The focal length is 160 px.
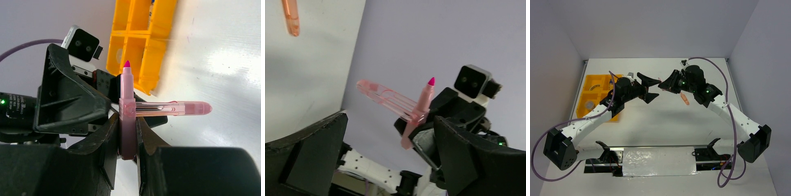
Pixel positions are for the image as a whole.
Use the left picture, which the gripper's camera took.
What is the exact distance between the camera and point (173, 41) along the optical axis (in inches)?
18.57

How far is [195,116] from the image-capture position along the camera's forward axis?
0.413 m

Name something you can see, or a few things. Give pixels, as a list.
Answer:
- clear pink cap (175, 108)

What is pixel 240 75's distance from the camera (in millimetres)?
327

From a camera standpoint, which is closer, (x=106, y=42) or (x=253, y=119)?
(x=253, y=119)

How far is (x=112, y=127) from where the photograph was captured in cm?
11.1

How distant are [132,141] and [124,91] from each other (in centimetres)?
3.9

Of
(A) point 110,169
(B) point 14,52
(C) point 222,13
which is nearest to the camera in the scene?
(A) point 110,169

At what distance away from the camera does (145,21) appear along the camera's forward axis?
21.10 inches

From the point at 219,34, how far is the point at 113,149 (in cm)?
37.3

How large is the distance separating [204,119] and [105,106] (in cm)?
33.6

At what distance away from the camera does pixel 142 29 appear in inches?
21.25

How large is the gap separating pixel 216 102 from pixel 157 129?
21.8 centimetres

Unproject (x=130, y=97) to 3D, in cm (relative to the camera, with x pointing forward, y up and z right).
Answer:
(12.5, 0.0, -0.3)

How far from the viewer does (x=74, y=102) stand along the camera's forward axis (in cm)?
14.6

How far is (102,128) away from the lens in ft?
0.339

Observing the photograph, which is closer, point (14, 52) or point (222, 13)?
point (222, 13)

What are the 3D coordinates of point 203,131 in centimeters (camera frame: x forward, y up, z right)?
(39.4, -8.5, 17.3)
